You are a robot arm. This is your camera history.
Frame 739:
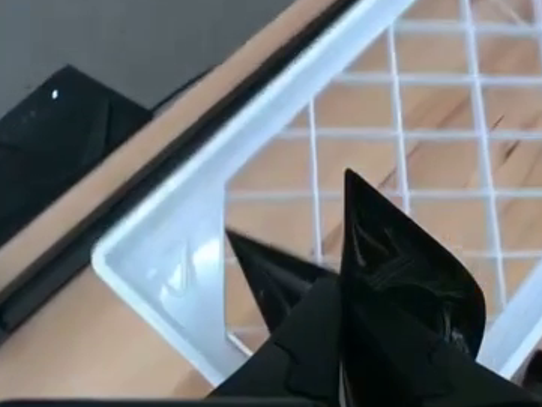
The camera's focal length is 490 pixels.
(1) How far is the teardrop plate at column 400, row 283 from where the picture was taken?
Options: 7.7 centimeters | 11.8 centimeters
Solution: 11.8 centimeters
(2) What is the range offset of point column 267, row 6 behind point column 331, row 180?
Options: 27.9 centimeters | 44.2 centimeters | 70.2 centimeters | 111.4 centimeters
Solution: 111.4 centimeters
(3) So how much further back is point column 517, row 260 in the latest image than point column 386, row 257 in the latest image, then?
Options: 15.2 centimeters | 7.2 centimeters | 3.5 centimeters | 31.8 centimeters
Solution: 7.2 centimeters
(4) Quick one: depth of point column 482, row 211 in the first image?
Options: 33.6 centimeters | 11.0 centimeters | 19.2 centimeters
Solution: 19.2 centimeters
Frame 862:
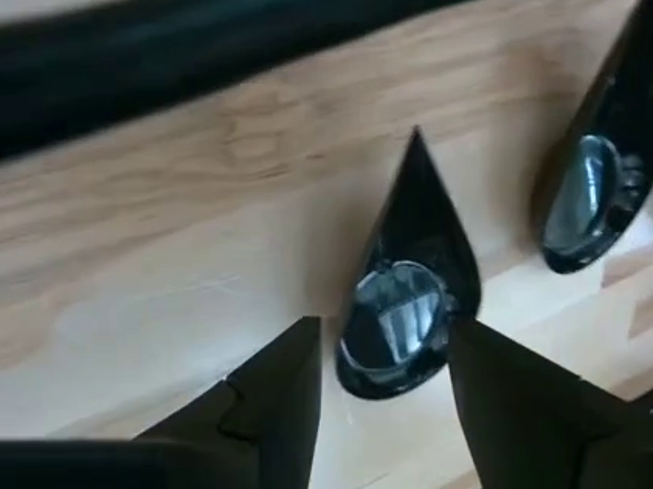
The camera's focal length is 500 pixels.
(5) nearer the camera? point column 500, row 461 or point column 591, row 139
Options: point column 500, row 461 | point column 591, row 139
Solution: point column 500, row 461
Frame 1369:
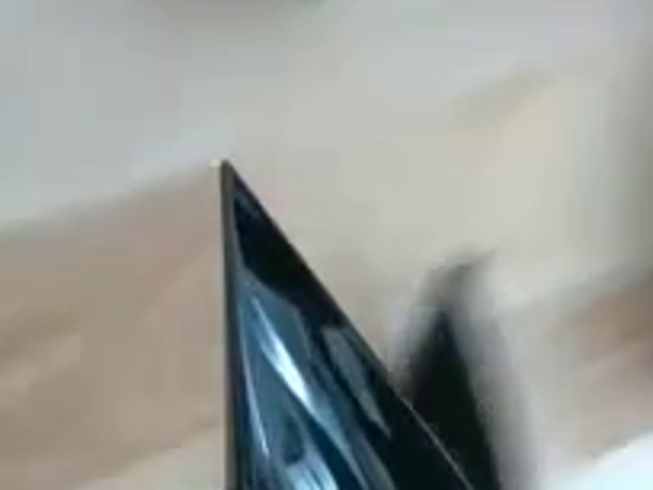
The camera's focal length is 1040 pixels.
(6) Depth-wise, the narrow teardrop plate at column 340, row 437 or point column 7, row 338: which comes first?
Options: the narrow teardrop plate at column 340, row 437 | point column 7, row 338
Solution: the narrow teardrop plate at column 340, row 437
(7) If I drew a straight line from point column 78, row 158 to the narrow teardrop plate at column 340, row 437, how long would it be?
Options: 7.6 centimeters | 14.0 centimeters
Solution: 7.6 centimeters
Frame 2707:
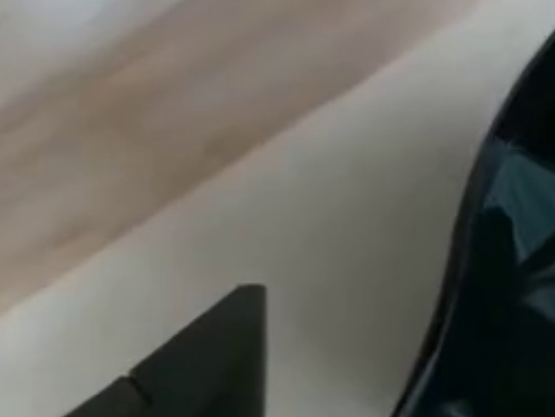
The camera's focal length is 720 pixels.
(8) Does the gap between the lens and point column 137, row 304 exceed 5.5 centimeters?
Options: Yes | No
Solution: Yes
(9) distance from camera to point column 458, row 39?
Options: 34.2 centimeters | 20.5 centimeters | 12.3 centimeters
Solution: 12.3 centimeters
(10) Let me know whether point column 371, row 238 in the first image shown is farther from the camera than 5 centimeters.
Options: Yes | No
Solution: Yes
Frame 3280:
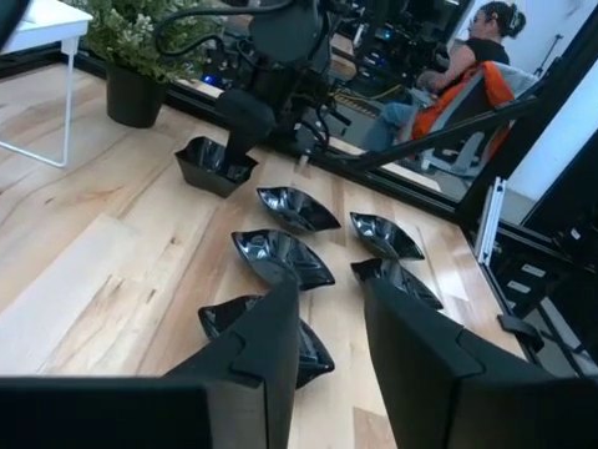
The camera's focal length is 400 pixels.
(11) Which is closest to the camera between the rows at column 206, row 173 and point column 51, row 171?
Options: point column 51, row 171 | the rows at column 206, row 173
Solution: point column 51, row 171
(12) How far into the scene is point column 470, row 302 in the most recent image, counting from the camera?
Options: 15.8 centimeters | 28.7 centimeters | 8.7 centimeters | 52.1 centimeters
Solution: 52.1 centimeters
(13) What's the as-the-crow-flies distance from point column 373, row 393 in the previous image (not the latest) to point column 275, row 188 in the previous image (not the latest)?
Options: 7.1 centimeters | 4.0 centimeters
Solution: 4.0 centimeters
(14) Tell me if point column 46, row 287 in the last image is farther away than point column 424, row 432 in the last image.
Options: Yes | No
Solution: Yes
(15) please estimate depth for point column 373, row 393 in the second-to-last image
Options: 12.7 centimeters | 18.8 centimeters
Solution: 12.7 centimeters
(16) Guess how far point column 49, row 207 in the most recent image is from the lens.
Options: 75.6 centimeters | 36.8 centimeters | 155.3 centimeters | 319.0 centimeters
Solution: 36.8 centimeters
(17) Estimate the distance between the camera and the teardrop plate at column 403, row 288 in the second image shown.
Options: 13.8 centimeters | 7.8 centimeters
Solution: 13.8 centimeters
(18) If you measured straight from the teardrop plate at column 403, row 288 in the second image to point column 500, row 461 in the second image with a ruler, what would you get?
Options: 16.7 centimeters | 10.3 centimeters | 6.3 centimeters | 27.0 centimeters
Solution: 6.3 centimeters
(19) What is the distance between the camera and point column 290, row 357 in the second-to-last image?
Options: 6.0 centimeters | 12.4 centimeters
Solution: 12.4 centimeters
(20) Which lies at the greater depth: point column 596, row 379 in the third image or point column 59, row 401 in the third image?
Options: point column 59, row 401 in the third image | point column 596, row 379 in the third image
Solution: point column 596, row 379 in the third image
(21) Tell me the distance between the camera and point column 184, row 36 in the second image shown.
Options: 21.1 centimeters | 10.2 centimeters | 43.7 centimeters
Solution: 10.2 centimeters
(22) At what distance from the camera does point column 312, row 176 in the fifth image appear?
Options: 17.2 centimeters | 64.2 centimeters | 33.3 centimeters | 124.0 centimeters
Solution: 64.2 centimeters
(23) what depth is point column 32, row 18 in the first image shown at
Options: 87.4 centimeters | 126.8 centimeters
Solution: 126.8 centimeters
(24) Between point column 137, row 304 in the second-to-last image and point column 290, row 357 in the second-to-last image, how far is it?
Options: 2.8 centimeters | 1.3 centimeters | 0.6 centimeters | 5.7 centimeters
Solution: 2.8 centimeters
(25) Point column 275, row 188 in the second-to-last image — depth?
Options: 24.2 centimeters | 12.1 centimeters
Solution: 12.1 centimeters
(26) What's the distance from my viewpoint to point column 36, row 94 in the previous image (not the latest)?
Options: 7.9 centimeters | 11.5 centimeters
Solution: 11.5 centimeters
